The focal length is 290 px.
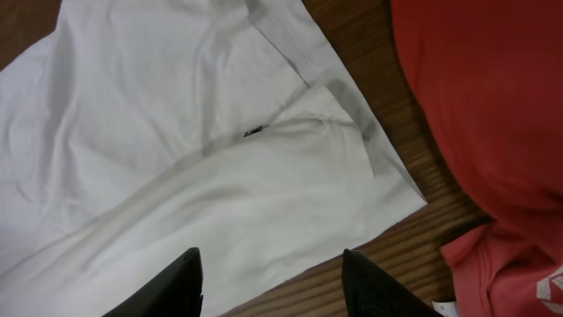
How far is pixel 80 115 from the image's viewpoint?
0.951ft

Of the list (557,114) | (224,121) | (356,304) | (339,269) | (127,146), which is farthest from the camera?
(127,146)

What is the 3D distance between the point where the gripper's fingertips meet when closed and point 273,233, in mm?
150

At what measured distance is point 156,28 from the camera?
10.42 inches

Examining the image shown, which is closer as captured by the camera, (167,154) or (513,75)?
(513,75)

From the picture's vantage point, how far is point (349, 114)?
0.735 feet

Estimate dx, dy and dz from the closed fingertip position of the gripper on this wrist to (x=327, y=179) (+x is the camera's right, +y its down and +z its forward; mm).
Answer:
(39, -18, 134)

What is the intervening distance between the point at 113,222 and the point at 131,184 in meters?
0.045

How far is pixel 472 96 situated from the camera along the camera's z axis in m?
0.189

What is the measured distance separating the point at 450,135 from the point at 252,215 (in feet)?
0.537

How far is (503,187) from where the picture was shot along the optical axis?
188mm

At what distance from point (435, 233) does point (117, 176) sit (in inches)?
11.32

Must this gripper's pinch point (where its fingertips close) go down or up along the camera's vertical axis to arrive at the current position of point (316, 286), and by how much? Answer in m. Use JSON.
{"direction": "down", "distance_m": 0.071}

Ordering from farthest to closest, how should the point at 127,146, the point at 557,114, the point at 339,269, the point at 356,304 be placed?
the point at 127,146 > the point at 339,269 > the point at 557,114 > the point at 356,304

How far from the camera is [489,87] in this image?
18.5 cm

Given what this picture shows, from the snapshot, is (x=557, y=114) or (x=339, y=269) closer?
(x=557, y=114)

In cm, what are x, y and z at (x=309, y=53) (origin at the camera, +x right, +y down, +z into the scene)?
(2.5, -8.4, 23.0)

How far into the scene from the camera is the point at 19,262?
31.6cm

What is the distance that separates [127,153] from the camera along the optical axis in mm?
277

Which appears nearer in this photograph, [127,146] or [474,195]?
[474,195]

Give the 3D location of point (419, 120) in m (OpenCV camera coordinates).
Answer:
(0.105, -0.028, 0.212)

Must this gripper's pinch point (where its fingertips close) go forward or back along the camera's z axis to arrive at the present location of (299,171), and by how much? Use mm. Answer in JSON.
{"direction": "forward", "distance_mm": 140}

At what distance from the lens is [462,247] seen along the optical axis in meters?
0.199

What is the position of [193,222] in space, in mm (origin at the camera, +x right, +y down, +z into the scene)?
(-77, 59, 260)

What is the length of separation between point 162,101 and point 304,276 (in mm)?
201

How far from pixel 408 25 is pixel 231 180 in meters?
0.183

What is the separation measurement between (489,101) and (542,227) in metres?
0.083
